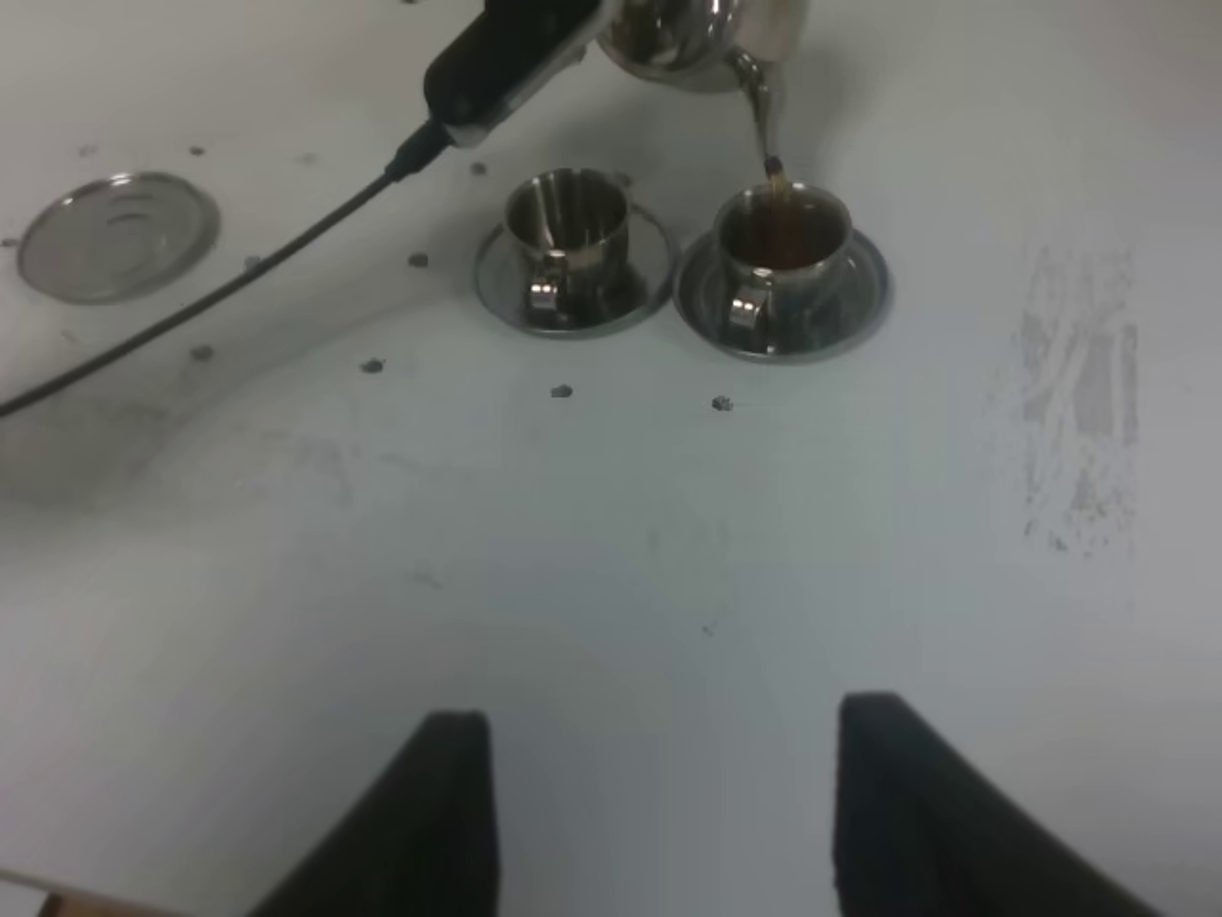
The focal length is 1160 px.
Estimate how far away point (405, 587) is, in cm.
43.8
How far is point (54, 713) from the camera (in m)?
0.42
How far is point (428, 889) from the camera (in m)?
0.09
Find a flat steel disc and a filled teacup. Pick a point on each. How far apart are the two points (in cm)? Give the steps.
Flat steel disc: at (115, 234), depth ≈ 58.7 cm
Filled teacup: at (781, 247), depth ≈ 50.8 cm
Difference in the image plane ≈ 32.3 cm
Depth difference = 58.7 - 50.8 = 7.9 cm
Straight-line distance = √(difference in the image plane² + depth difference²) = √(32.3² + 7.9²) = 33.3 cm
